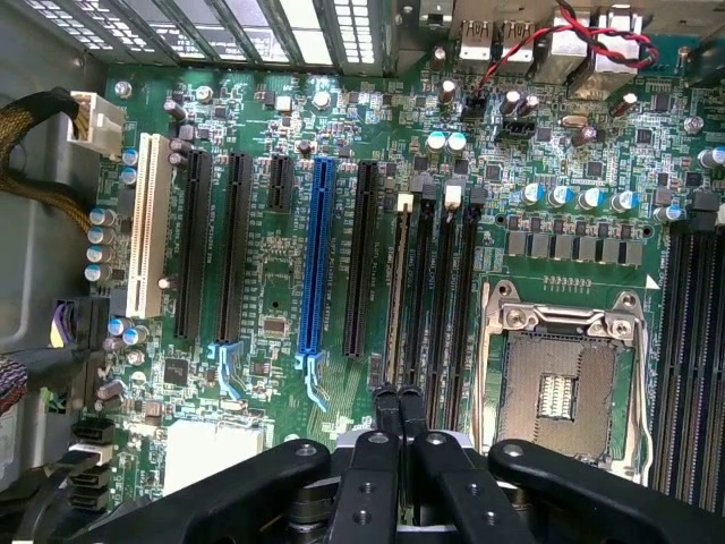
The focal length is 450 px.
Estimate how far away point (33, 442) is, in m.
0.211
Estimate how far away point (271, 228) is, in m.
0.216
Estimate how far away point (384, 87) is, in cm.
21.1
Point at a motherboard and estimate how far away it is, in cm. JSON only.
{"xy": [313, 240], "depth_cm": 20.4}
